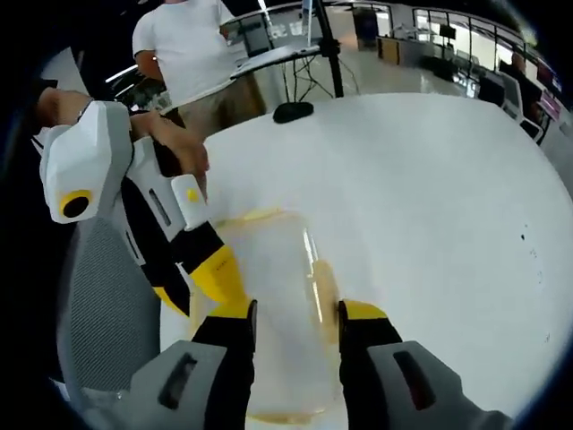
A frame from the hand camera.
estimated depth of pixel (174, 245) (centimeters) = 10.1
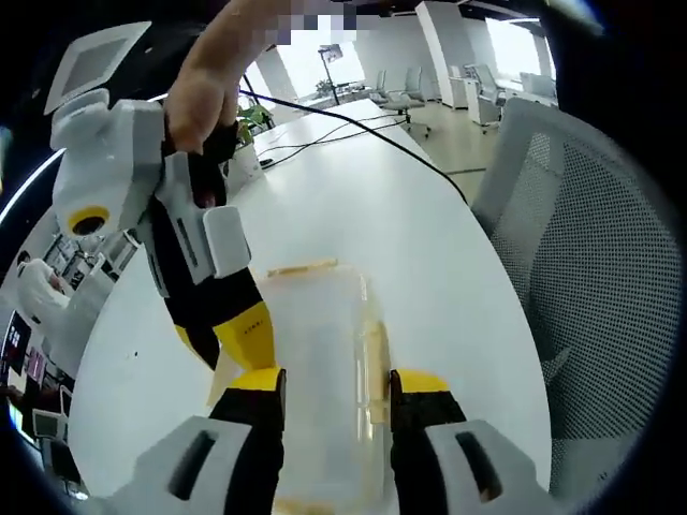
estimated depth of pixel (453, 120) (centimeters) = 293.8
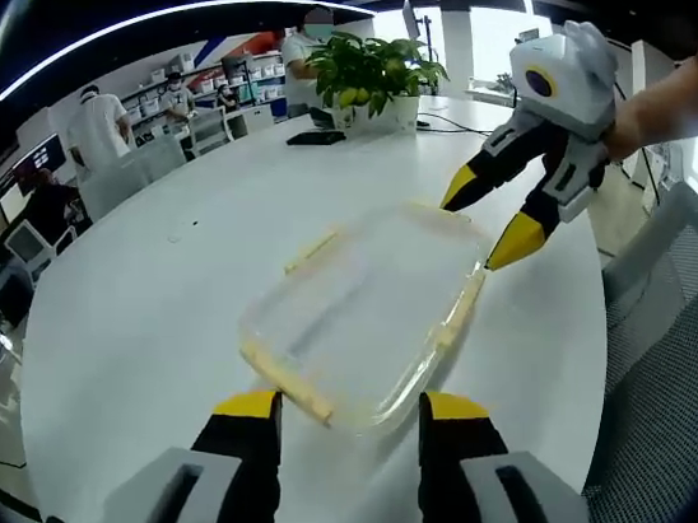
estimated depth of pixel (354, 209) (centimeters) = 37.6
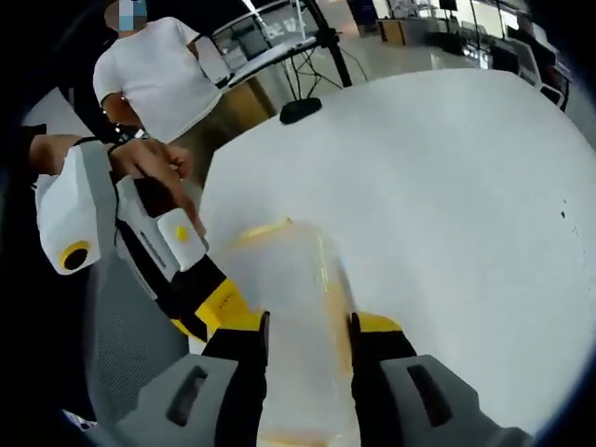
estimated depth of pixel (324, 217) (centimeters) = 24.1
